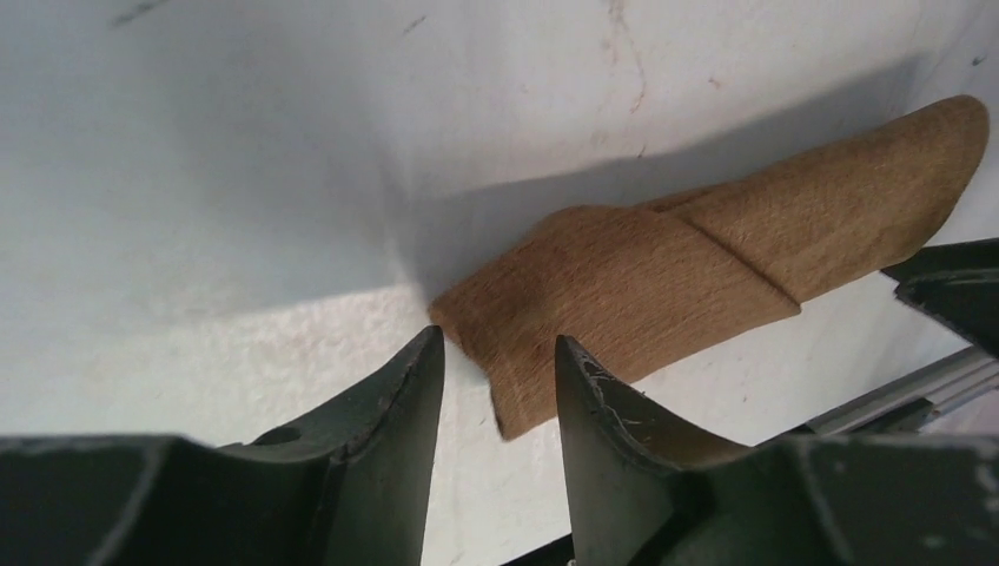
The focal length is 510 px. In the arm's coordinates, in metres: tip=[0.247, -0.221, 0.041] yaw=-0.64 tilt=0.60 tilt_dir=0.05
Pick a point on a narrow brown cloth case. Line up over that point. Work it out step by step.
Narrow brown cloth case: at (654, 277)
Spot straight below the gripper: (487, 334)
Gap right in the picture ≈ 0.060 m
Gap up in the picture ≈ 0.006 m
Picture right, in the arm's axes = (cos(yaw), sin(yaw)) = (cos(-0.64), sin(-0.64)) = (0.802, -0.597)
Picture up, in the arm's axes = (-sin(yaw), cos(yaw)) = (0.597, 0.802)
Move = gap right * picture right + gap up * picture up = 0.060 * (0.802, -0.597) + 0.006 * (0.597, 0.802) = (0.052, -0.031) m
Goal = tip + move = (0.247, -0.221) + (0.052, -0.031) = (0.299, -0.252) m
Distance to move = sqrt(0.052^2 + (-0.031)^2) = 0.061 m
Already lined up (within 0.02 m)? 0.061 >= 0.02, so no
